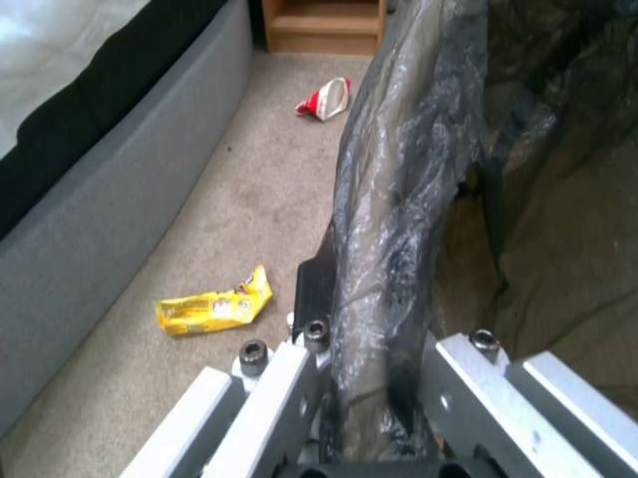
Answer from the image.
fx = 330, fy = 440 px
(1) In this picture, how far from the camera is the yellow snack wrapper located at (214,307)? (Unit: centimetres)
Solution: approximately 56.8 centimetres
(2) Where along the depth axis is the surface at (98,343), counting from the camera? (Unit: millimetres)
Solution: approximately 558 millimetres
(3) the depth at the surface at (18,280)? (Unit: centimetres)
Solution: approximately 44.0 centimetres
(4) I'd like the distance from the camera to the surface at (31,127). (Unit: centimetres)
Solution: approximately 45.6 centimetres
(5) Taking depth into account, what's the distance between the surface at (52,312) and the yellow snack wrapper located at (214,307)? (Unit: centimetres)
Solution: approximately 23.5 centimetres
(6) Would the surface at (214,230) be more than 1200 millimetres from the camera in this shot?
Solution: no
